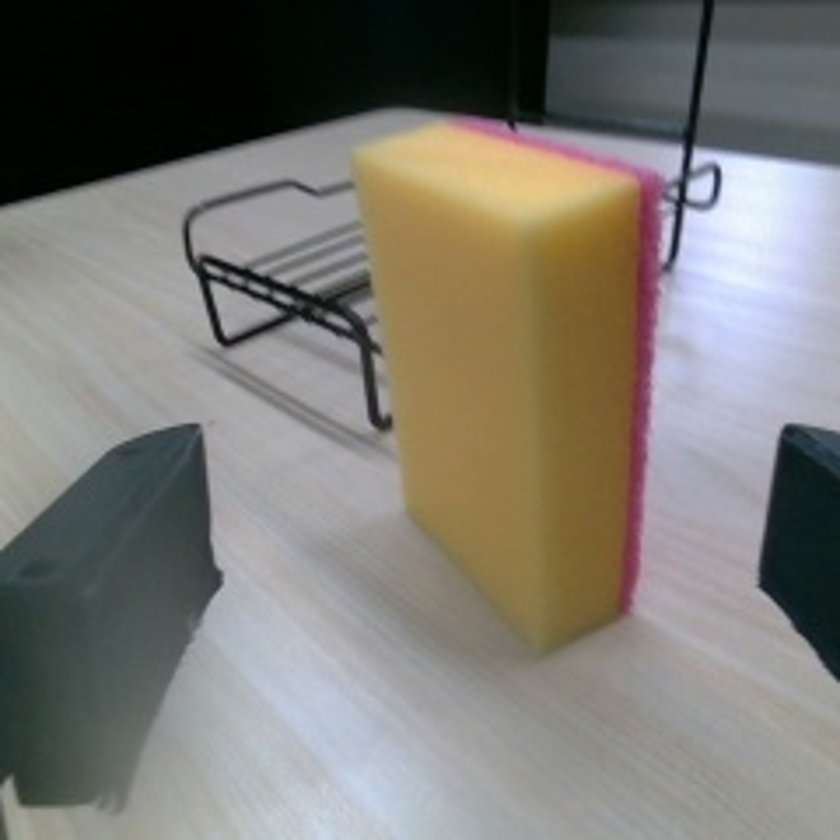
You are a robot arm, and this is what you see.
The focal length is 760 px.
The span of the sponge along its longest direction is 4.6 in.
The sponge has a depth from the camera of 5.1 in.
